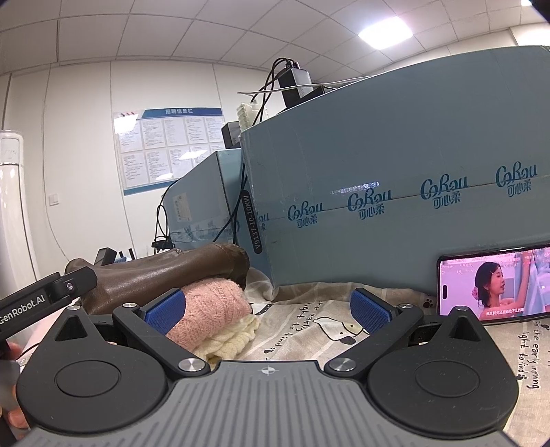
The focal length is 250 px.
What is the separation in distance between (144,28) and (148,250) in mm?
1973

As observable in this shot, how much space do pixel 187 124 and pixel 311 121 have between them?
7.692 feet

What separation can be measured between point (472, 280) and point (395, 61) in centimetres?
403.4

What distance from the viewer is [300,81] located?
36.1cm

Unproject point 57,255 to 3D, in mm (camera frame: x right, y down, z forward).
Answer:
(-1636, 206, 1517)

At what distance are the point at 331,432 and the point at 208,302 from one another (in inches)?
7.95

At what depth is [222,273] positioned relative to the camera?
0.280 meters

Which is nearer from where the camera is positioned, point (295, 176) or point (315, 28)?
point (295, 176)

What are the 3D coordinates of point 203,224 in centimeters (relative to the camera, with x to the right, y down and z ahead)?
(-14.1, -1.0, 56.4)

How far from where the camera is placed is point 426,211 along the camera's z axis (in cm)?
22.5

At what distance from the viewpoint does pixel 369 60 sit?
9.362 ft

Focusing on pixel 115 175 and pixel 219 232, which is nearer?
pixel 219 232

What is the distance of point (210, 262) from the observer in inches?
10.36

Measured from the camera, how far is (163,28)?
63.33 inches

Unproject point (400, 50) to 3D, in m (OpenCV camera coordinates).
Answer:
(1.826, -2.434, 2.527)

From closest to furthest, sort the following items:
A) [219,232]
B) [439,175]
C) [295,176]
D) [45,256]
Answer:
1. [439,175]
2. [295,176]
3. [219,232]
4. [45,256]

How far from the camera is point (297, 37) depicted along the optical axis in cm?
225.4

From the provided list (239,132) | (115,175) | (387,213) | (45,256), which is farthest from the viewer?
(115,175)

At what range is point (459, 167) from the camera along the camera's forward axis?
19.3 cm

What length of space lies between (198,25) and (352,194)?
2433mm

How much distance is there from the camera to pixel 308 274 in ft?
1.106

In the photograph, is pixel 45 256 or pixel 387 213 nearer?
pixel 387 213

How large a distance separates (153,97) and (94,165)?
0.871 meters
